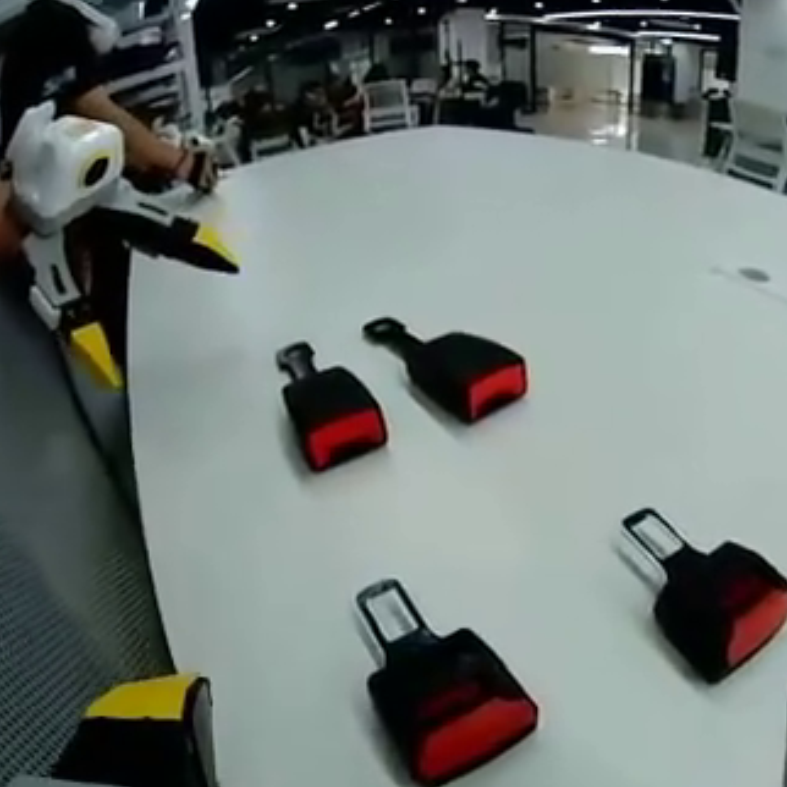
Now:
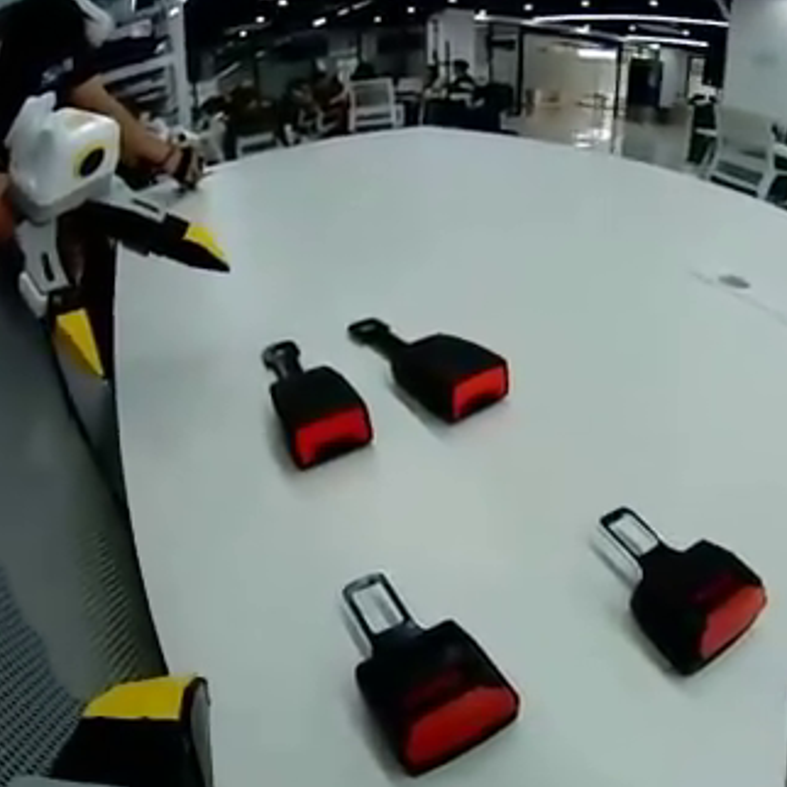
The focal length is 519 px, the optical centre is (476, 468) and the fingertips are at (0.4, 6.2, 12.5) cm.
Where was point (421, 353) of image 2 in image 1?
[437, 351]
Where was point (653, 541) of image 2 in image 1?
[678, 543]
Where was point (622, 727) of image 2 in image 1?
[645, 737]
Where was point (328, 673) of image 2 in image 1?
[340, 682]
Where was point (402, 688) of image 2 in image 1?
[416, 699]
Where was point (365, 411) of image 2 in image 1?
[379, 412]
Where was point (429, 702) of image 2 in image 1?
[444, 714]
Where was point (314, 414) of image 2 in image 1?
[327, 415]
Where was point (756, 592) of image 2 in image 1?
[784, 596]
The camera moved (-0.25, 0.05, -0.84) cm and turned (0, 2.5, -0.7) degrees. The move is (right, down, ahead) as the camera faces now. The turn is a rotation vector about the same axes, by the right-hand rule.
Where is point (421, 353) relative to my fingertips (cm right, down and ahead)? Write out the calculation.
In image 1: (437, 351)
Lens distortion: small
With the camera's turn undone = (437, 351) rotated by (0, -2.5, 0.7) degrees = (416, 350)
Disparity in x = 416 - 421 = -5 px, too small to triangulate
Estimated depth ≈ 34.7 cm
Right of the camera ≈ -3.8 cm
Down from the camera ≈ -7.9 cm
Offset = (right, down, depth) - fingertips = (-3.8, -7.9, 34.7) - (0.4, 6.2, 12.5) = (-4.2, -14.1, 22.2) cm
If I closed now, would that point be between the fingertips? no
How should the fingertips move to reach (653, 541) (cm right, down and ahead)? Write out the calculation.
In image 1: (678, 543)
Lens distortion: small
With the camera's turn undone = (678, 543) rotated by (0, -2.5, 0.7) degrees = (651, 544)
Disparity in y = 544 - 541 = 3 px, too small to triangulate
Estimated depth ≈ 25.4 cm
Right of the camera ≈ 9.1 cm
Down from the camera ≈ 3.7 cm
Offset = (right, down, depth) - fingertips = (9.1, 3.7, 25.4) - (0.4, 6.2, 12.5) = (8.7, -2.5, 12.9) cm
If I closed now, would that point be between the fingertips? no
